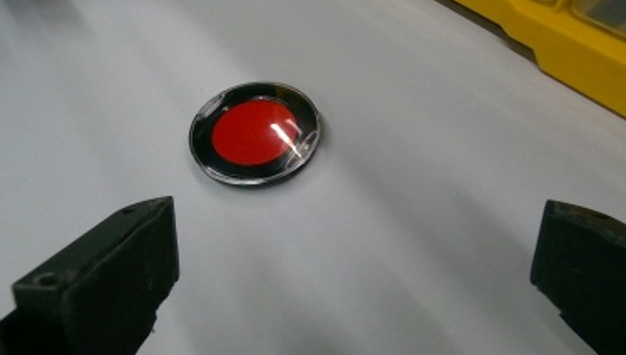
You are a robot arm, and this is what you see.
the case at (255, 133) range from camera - 6.7 inches.
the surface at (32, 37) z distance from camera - 9.4 inches.
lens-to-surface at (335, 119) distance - 7.1 inches.
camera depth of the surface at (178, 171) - 6.7 inches.
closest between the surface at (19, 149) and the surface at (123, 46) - The surface at (19, 149).
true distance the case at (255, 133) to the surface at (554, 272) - 5.1 inches.
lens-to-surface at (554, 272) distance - 3.2 inches.
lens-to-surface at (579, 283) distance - 3.0 inches.
